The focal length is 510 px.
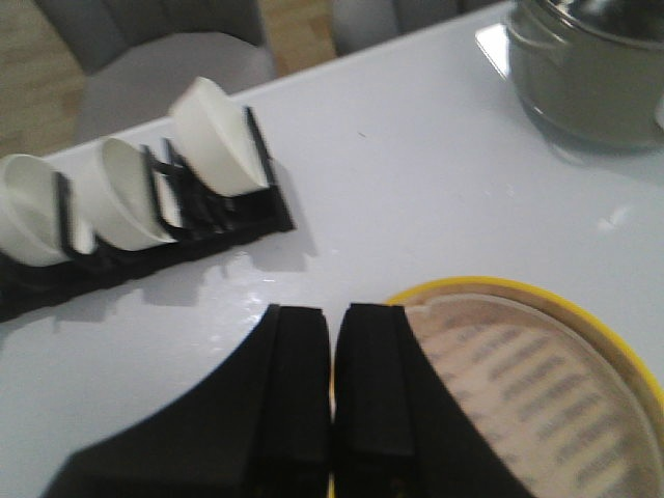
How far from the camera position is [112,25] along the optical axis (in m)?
1.224

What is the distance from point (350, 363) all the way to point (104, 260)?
50.3 centimetres

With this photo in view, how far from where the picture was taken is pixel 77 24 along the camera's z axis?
45.31 inches

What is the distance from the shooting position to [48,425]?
0.476 m

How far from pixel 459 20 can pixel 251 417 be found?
0.739 metres

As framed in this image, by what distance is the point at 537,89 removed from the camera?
0.559 meters

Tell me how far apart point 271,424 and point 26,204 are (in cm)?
49.8

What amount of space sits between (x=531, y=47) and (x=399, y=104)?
186 mm

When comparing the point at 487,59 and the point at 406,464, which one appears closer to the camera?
the point at 406,464

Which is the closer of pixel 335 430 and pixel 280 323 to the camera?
pixel 335 430

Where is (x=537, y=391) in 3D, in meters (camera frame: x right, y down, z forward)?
(0.155, 0.125, 0.387)

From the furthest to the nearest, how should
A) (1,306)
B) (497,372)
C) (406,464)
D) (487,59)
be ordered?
(487,59)
(1,306)
(497,372)
(406,464)

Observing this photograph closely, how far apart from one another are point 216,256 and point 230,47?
803mm

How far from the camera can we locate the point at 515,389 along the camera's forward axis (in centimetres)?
39.3

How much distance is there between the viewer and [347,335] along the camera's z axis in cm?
10.3

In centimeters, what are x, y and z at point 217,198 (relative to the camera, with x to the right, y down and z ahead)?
(-12.9, -3.1, 56.9)

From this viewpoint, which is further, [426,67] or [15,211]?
[426,67]

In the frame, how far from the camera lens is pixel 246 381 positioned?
8.3cm

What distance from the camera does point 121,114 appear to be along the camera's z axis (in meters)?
1.127

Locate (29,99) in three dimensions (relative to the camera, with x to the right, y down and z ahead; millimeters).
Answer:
(-1156, -484, 1957)

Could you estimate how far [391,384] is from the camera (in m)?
0.086

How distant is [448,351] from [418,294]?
0.054 metres

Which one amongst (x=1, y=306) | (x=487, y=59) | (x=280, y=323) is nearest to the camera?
(x=280, y=323)
